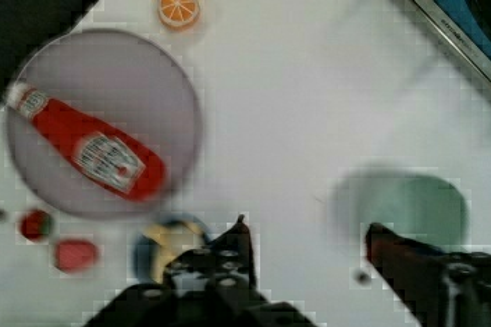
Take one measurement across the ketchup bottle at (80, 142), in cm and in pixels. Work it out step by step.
Actual span ≈ 6.1 cm
Opposite edges: (70, 161), (96, 118)
Span in pixels = sqrt((96 - 70)^2 + (161 - 118)^2) = 50 px
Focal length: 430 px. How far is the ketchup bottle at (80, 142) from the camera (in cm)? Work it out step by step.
Depth = focal length * actual span / span in pixels = 430 * 6.1 / 50 = 52.5 cm
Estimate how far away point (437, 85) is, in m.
0.587
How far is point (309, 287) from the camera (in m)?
0.585
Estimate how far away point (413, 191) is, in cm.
58.4
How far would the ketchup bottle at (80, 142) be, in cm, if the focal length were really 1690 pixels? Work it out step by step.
Depth = focal length * actual span / span in pixels = 1690 * 6.1 / 50 = 206.2 cm
